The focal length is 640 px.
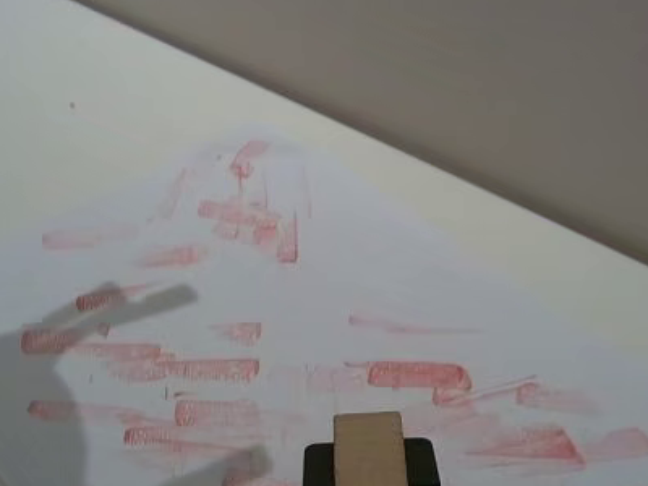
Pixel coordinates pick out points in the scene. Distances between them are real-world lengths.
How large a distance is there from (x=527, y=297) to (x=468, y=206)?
67mm

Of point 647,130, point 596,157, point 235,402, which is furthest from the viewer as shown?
point 596,157

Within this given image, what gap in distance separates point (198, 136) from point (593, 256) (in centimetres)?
22.2

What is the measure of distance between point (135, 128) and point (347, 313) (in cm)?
17.3

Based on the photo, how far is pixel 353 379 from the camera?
0.833 ft

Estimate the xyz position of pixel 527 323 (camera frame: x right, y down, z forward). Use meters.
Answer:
(0.092, 0.036, 0.284)

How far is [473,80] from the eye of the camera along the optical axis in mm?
329

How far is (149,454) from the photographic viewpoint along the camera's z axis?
226 millimetres

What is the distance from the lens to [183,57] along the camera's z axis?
1.420 ft

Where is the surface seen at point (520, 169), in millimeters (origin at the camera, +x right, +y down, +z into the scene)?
(105, -39, 341)

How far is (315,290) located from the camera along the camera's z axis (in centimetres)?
28.8

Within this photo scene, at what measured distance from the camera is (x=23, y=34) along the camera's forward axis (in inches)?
17.16

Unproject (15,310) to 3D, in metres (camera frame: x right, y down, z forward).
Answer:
(-0.129, 0.028, 0.270)

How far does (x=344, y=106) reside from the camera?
39.3 centimetres

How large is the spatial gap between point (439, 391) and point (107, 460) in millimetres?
128

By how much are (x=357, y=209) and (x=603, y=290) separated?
128 millimetres

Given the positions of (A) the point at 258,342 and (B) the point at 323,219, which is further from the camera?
(B) the point at 323,219

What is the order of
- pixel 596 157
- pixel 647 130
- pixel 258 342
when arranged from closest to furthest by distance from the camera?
pixel 258 342 < pixel 647 130 < pixel 596 157

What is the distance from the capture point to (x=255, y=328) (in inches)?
10.64

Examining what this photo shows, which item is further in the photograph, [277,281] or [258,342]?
[277,281]

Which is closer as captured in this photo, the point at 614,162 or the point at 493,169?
the point at 614,162

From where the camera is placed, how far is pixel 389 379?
0.837ft

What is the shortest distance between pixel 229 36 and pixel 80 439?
0.280 m
